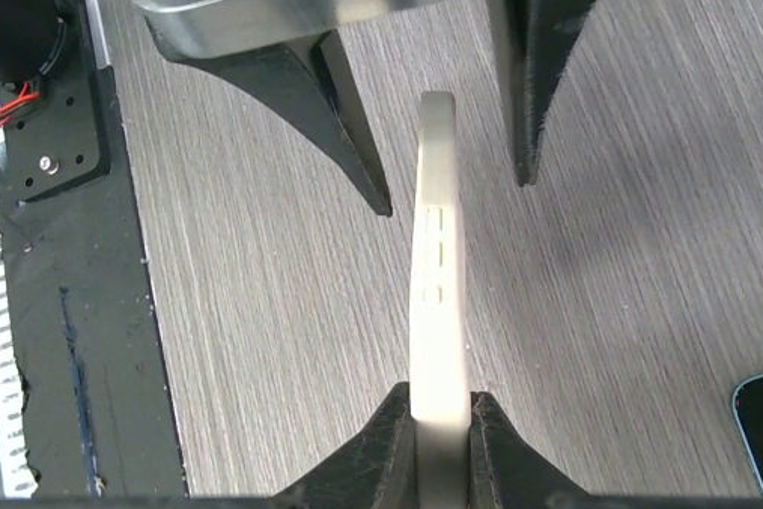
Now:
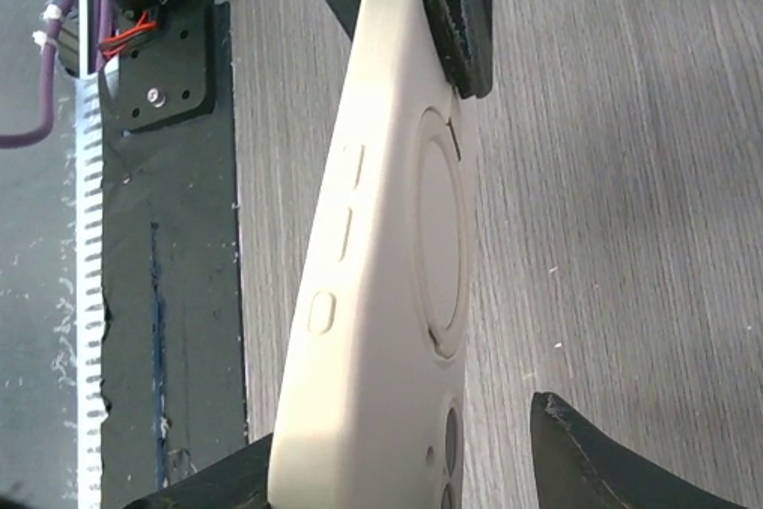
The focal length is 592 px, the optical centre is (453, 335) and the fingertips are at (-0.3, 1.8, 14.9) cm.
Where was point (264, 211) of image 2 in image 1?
[173, 262]
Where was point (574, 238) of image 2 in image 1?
[466, 249]
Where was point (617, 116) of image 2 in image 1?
[489, 139]
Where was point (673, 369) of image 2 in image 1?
[568, 353]
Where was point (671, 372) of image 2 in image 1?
[567, 356]
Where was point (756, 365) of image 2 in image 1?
[636, 338]
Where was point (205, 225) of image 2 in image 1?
[116, 282]
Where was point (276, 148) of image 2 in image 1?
[177, 200]
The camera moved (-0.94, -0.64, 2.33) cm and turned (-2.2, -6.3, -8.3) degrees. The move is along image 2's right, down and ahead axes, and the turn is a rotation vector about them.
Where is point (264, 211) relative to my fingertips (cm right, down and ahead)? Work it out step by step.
Match in image 1: (173, 262)
Lens distortion: small
With the camera's turn undone = (173, 262) rotated by (2.2, 6.3, 8.3) degrees = (262, 209)
Shift in x = 262 - 264 = -2 px, too small to triangulate
Depth ≈ 33.0 cm
Right of the camera = (x - centre x) · depth / focal length = (264 - 453) · 33.0 / 592 = -10.5 cm
Down from the camera = (y - centre y) · depth / focal length = (211 - 335) · 33.0 / 592 = -6.9 cm
From the fingertips = (right, down, depth) - fingertips = (-10.5, -6.9, 33.0) - (-0.3, 1.8, 14.9) = (-10.2, -8.7, 18.1) cm
Between the fingers? no
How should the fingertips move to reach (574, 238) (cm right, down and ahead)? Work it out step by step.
Match in image 1: (466, 249)
Lens distortion: small
With the camera's turn undone = (466, 249) rotated by (2.2, 6.3, 8.3) degrees = (546, 232)
Shift in x = 546 - 574 = -28 px
Pixels from centre = 546 - 453 = 93 px
Depth = (focal length · move right - pixels from centre · move ahead) / shift = (592 · (-0.94) - 93 · 2.33) / (-28) = (-556.48 - 216.69) / (-28) = -773.17 / (-28) = 27.6 cm
Right of the camera = (x - centre x) · depth / focal length = (574 - 453) · 27.6 / 592 = 5.6 cm
Down from the camera = (y - centre y) · depth / focal length = (238 - 335) · 27.6 / 592 = -4.5 cm
From the fingertips = (right, down, depth) - fingertips = (5.6, -4.5, 27.6) - (-0.3, 1.8, 14.9) = (5.9, -6.3, 12.7) cm
Between the fingers? no
